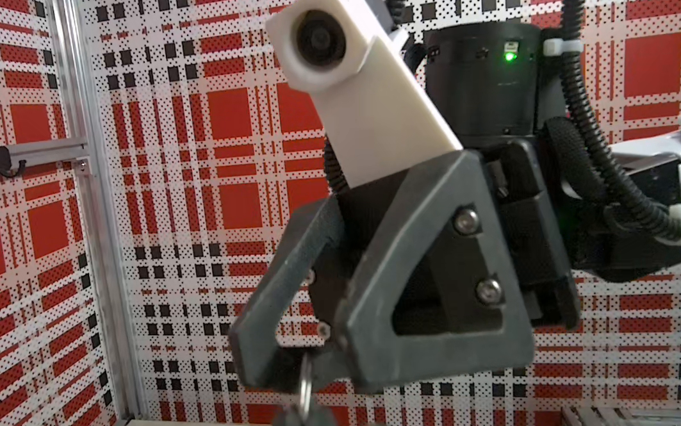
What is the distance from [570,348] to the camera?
69.7 centimetres

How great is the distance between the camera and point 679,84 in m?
0.604

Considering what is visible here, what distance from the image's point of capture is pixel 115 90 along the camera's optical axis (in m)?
0.675

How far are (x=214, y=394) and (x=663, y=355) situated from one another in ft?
2.335

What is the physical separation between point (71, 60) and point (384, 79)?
2.274ft

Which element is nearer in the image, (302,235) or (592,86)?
(302,235)

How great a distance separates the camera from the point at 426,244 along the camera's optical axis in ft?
0.399

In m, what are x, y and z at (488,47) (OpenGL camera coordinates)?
(0.069, 0.074, -0.209)

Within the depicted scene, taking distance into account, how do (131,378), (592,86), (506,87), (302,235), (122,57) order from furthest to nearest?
(131,378), (122,57), (592,86), (506,87), (302,235)

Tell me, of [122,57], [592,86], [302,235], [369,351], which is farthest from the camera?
[122,57]

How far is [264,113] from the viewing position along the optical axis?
0.662 meters

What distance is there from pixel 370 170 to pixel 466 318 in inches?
2.38

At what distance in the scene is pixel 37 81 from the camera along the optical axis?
1.970 ft

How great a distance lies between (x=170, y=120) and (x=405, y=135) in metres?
0.610

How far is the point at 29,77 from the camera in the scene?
23.10 inches

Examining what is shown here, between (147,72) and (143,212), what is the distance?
0.723ft

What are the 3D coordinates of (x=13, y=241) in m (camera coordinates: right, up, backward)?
(-0.458, -0.036, -0.566)

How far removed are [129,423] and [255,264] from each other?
1.101 feet

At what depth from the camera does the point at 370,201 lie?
0.553 ft

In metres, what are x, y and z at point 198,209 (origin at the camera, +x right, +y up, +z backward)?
(-0.241, 0.006, -0.708)

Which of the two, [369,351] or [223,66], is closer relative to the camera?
[369,351]

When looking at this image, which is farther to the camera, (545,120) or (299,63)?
(545,120)

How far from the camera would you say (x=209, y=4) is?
631 millimetres
